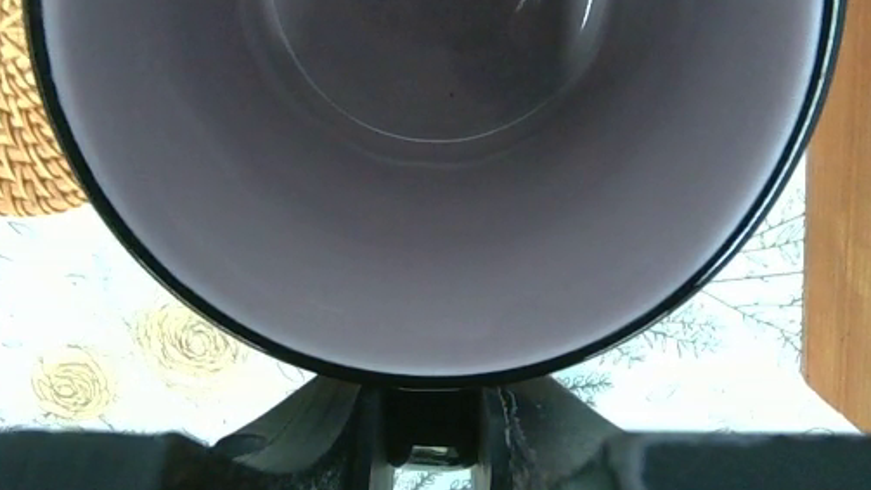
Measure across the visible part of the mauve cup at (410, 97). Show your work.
Physical size ≈ 8.7 cm
Edge pixels: (45, 97), (821, 97)
Size in pixels = 821 − 45 = 776 px
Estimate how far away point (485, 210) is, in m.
0.114
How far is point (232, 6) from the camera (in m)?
0.116
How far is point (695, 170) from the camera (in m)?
0.089
